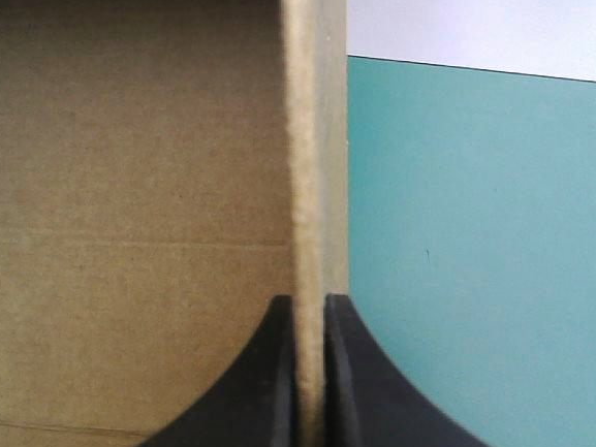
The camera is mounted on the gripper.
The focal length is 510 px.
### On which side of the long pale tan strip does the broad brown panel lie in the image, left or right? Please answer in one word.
Left

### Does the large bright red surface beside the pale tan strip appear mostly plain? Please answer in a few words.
It is teal, not red.

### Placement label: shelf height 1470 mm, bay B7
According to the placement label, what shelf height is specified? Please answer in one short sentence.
The specified shelf height is 1470 mm.

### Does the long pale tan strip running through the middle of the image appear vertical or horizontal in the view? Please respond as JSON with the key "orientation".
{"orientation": "vertical"}

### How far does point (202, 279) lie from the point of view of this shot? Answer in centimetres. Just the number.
17.4

